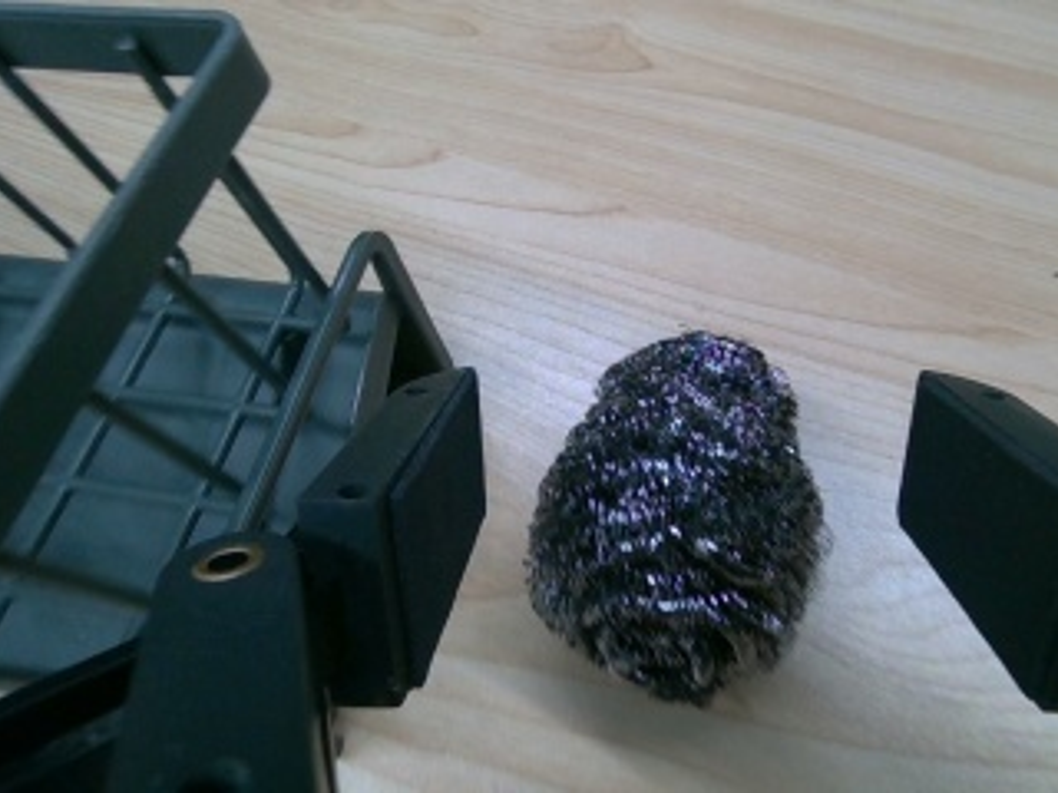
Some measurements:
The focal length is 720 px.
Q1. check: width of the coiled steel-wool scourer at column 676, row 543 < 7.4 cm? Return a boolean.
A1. true

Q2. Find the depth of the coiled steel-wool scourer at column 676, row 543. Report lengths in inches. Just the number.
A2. 4.5

